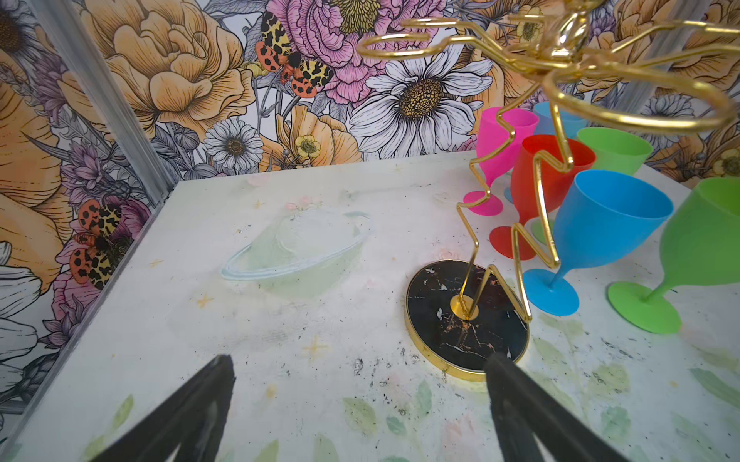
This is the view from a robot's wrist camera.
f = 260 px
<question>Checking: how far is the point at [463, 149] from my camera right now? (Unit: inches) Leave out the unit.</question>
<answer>28.0</answer>
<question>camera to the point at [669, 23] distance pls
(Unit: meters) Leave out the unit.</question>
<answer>0.576</answer>
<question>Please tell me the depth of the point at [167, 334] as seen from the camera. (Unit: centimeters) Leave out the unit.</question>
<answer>35.0</answer>
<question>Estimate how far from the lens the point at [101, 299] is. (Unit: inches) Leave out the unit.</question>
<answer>17.6</answer>
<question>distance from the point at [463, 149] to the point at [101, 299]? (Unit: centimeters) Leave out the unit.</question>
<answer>83.1</answer>
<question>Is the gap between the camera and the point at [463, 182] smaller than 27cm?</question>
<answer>No.</answer>
